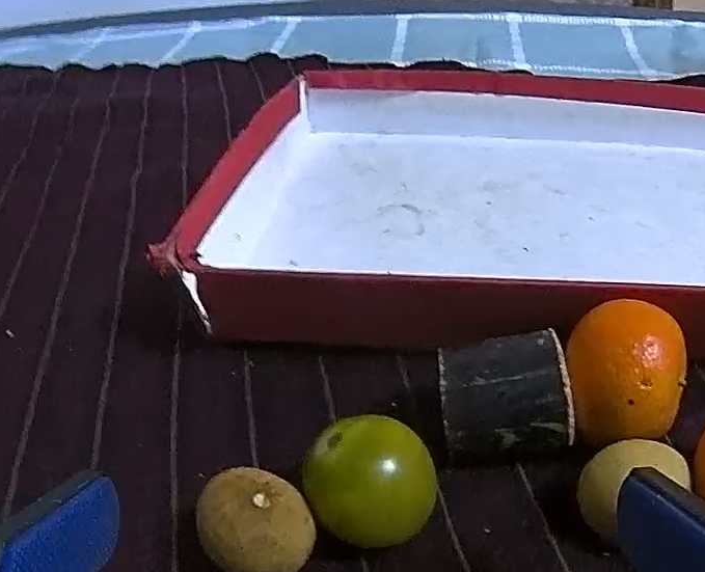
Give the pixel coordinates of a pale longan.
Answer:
(602,485)

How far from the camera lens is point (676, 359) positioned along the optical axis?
200 mm

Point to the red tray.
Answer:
(586,312)

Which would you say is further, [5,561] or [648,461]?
[648,461]

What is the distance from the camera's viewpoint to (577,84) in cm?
38.6

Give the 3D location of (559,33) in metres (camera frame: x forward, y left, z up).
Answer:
(0.575, -0.161, 0.197)

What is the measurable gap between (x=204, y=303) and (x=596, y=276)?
0.146m

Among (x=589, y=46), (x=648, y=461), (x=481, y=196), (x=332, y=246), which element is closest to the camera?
(x=648, y=461)

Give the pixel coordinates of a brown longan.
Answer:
[255,525]

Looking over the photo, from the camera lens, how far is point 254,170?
0.335 meters

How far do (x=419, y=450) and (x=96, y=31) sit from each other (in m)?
0.618

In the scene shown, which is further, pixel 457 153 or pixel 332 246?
pixel 457 153

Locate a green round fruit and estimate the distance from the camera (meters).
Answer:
[370,481], 0.179 meters

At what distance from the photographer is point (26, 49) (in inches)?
25.69

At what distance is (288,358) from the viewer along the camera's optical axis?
10.17 inches

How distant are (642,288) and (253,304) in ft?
0.393

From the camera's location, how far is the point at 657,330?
7.95 inches

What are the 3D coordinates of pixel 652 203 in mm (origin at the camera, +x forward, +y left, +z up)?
(333, -135, 37)

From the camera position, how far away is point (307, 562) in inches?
7.40

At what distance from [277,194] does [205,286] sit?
0.375 feet

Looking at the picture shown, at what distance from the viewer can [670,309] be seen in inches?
8.92
